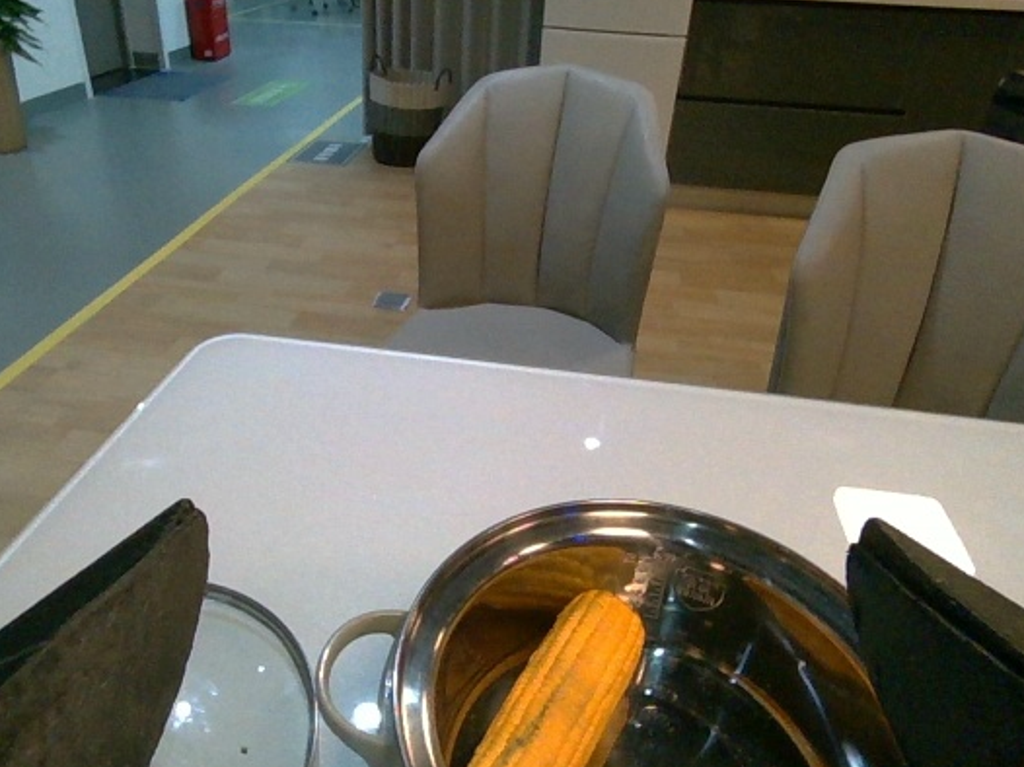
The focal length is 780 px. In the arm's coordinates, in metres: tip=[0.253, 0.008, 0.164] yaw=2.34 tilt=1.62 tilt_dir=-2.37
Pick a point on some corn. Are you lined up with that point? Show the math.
Corn: pixel (557, 707)
Where the gripper would land if lowered vertically: below the image
Gap right in the image ≈ 0.047 m
Gap up in the image ≈ 0.174 m
Image right, in the arm's axes = (cos(yaw), sin(yaw)) = (cos(2.34), sin(2.34)) = (-0.696, 0.718)
Image up, in the arm's axes = (-sin(yaw), cos(yaw)) = (-0.718, -0.696)
Move = gap right × image right + gap up × image up = 0.047 × (-0.696, 0.718) + 0.174 × (-0.718, -0.696) = (-0.158, -0.087) m
Goal = tip + move = (0.253, 0.008) + (-0.158, -0.087) = (0.095, -0.079) m
Distance to move = √((-0.158)² + (-0.087)²) = 0.180 m
Lined up (within 0.02 m)? 0.180 ≥ 0.02, so no
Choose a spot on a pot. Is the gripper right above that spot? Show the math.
Pot: pixel (427, 641)
Where the gripper would land if lowered vertically: below the image
Gap right in the image ≈ -0.015 m
Gap up in the image ≈ 0.177 m
Image right, in the arm's axes = (cos(yaw), sin(yaw)) = (cos(2.34), sin(2.34)) = (-0.696, 0.718)
Image up, in the arm's axes = (-sin(yaw), cos(yaw)) = (-0.718, -0.696)
Move = gap right × image right + gap up × image up = -0.015 × (-0.696, 0.718) + 0.177 × (-0.718, -0.696) = (-0.117, -0.134) m
Goal = tip + move = (0.253, 0.008) + (-0.117, -0.134) = (0.136, -0.126) m
Distance to move = √((-0.117)² + (-0.134)²) = 0.178 m
Lined up (within 0.02 m)? 0.178 ≥ 0.02, so no
